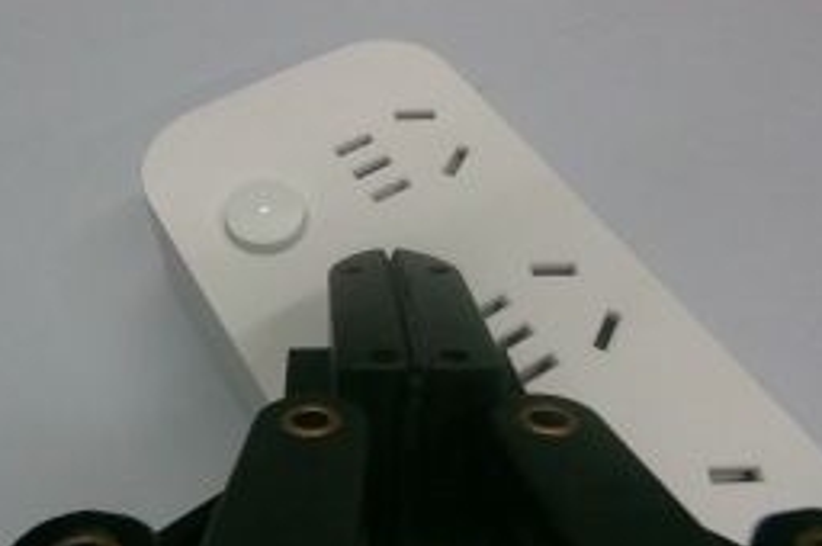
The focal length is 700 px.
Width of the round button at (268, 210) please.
1.4 cm.
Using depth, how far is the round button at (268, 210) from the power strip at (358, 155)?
2.2 cm.
